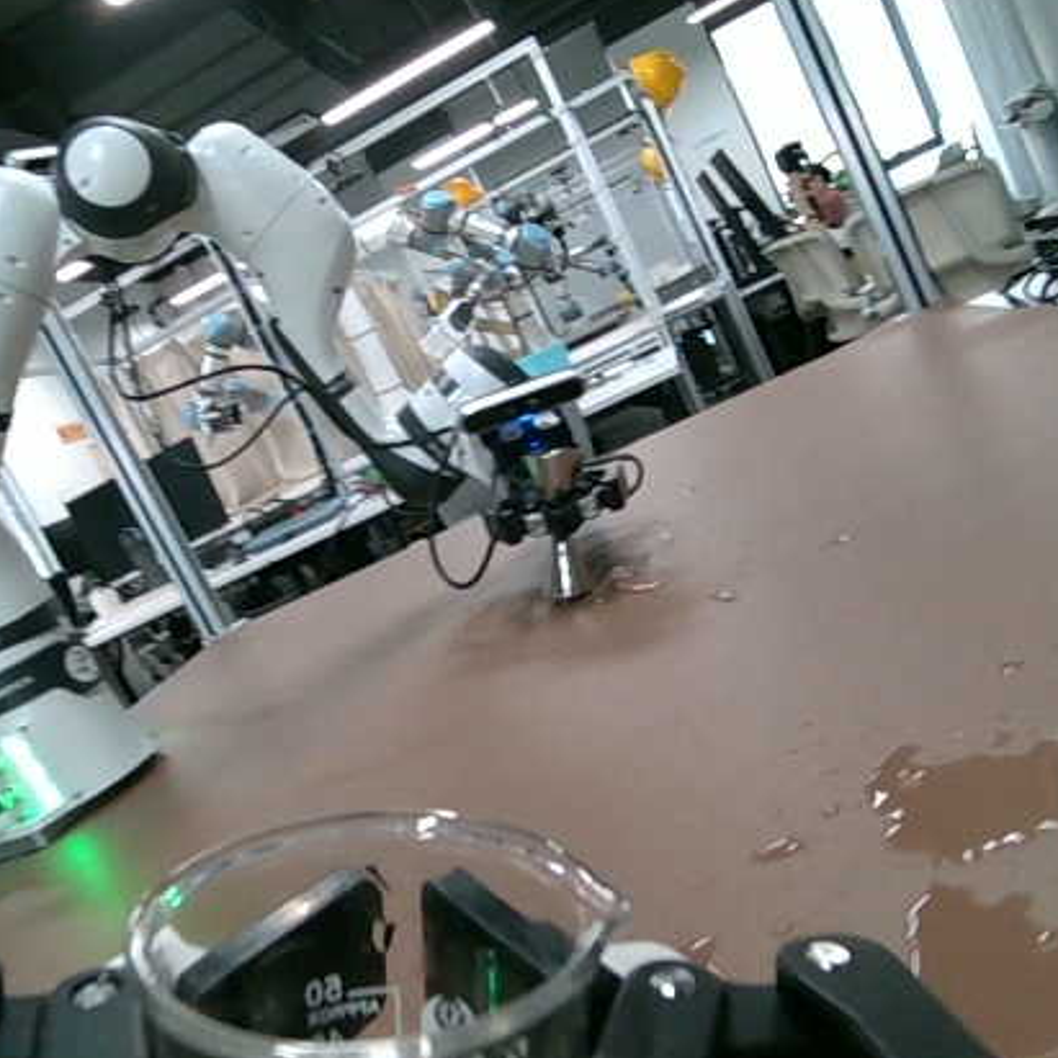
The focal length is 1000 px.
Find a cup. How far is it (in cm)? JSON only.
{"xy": [374, 971], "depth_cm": 14.6}
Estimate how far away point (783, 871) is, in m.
0.359
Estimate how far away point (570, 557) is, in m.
0.842
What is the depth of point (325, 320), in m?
0.966
